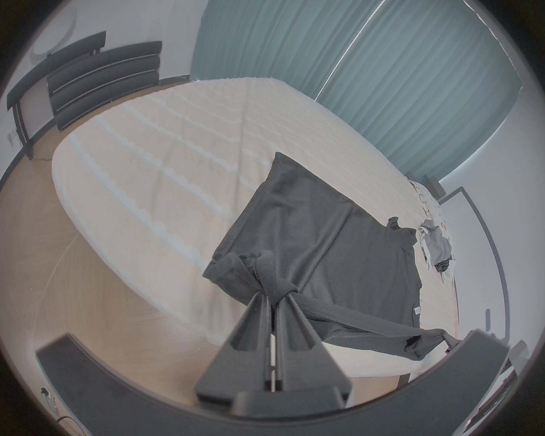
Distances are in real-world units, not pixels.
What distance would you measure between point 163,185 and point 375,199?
594mm

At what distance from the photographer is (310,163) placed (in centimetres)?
37.5

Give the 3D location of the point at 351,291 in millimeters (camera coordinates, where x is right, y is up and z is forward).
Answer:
(141, -129, 226)

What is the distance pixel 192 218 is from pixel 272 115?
0.460 metres

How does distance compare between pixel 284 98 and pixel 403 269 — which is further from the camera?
pixel 284 98

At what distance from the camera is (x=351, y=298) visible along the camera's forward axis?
0.219m

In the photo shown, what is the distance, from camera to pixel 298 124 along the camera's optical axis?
502 millimetres

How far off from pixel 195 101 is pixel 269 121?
233mm

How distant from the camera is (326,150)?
0.475m

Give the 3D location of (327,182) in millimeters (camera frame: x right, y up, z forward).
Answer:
(143, 91, 361)

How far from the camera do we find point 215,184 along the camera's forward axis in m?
0.225

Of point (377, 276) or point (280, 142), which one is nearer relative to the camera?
point (377, 276)

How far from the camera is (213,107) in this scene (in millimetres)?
344

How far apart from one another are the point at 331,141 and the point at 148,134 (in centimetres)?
62.7

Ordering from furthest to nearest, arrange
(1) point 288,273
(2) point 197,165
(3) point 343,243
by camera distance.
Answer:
(3) point 343,243
(2) point 197,165
(1) point 288,273

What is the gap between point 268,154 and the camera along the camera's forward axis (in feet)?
1.054

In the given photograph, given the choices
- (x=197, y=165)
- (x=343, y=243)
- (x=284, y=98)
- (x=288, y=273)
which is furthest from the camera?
(x=284, y=98)

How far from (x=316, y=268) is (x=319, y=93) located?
1653mm

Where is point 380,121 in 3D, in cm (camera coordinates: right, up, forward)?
(109.2, 96.2, 109.8)

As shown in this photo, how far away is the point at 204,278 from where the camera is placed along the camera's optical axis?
0.159 meters

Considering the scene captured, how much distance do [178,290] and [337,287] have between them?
0.756 ft

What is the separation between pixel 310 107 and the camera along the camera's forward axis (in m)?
0.767

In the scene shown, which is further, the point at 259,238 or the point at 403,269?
the point at 403,269
